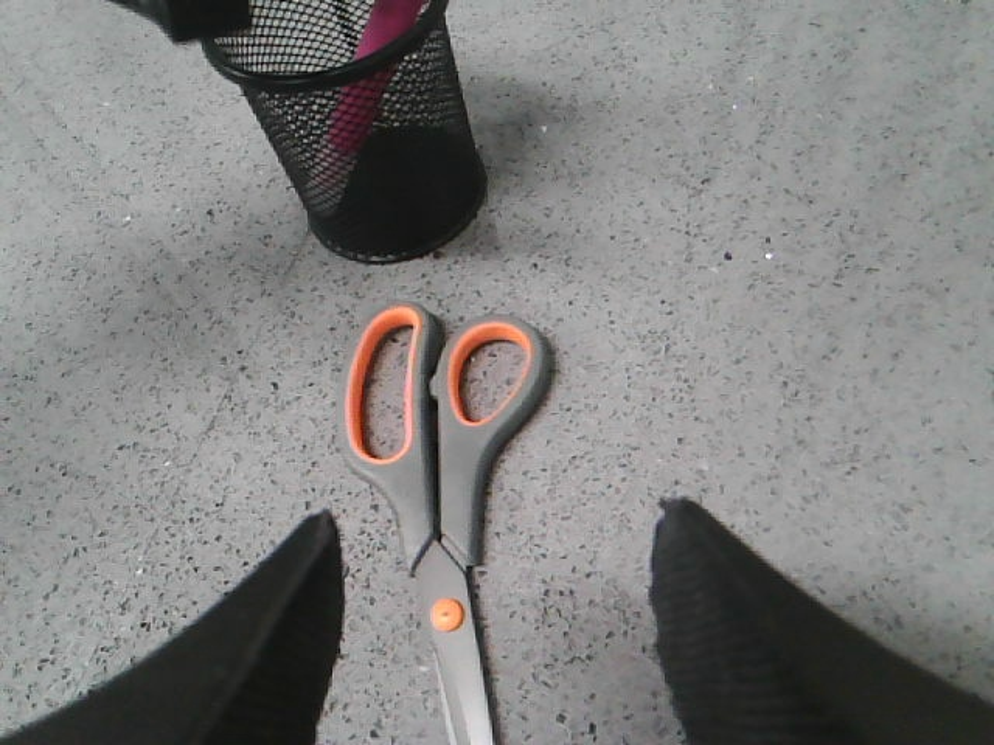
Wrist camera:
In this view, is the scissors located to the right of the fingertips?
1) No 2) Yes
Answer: 1)
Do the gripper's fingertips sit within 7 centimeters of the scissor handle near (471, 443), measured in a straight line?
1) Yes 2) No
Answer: 2)
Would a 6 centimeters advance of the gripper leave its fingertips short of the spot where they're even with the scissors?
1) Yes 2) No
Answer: 1)
